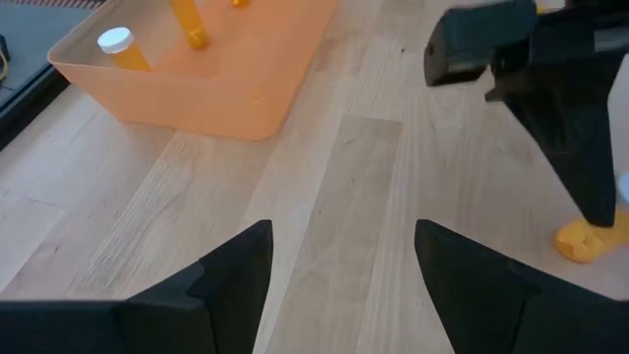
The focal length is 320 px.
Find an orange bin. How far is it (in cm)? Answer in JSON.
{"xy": [217, 89], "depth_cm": 20.8}
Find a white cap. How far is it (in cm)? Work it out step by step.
Location: (116, 38)
Opposite edges: (100, 48), (131, 32)
Size in the image = sqrt((131 - 100)^2 + (48 - 32)^2) = 35 px
Actual size ≈ 2.6 cm
Depth = focal length * actual size / size in the image = 320 * 2.6 / 35 = 23.8 cm
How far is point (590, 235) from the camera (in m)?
0.168
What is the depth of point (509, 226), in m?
0.196
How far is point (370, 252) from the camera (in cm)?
19.8
